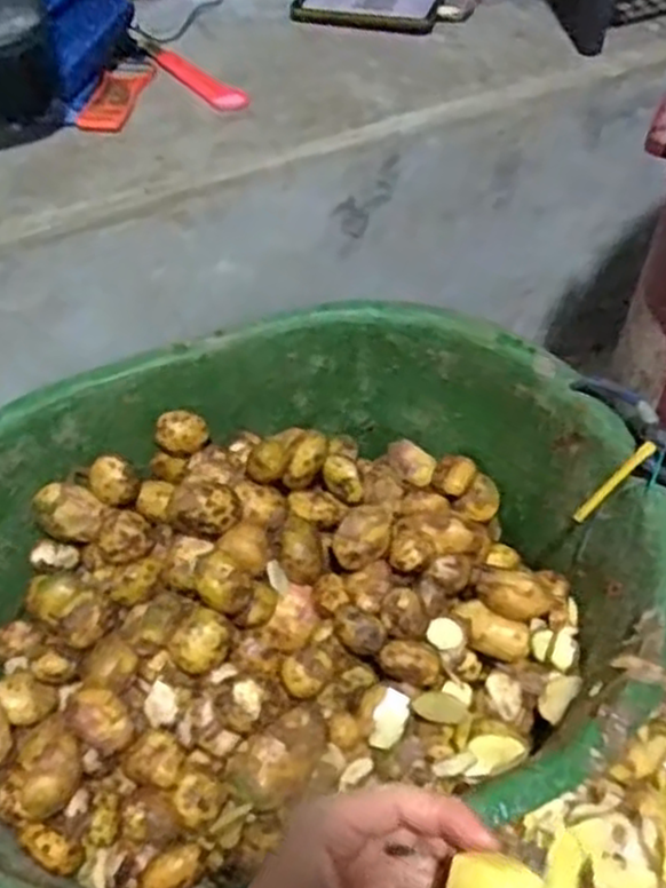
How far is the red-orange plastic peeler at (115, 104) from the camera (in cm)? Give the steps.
Opposite edges: (76, 126), (155, 70)
Real size ≈ 9.9 cm
Size in the image = √((155 − 76)² + (126 − 70)²) = 97 px
Focal length ≈ 850 px
Distance from the camera = focal length × real size / size in the image = 850 × 9.9 / 97 = 86.8 cm
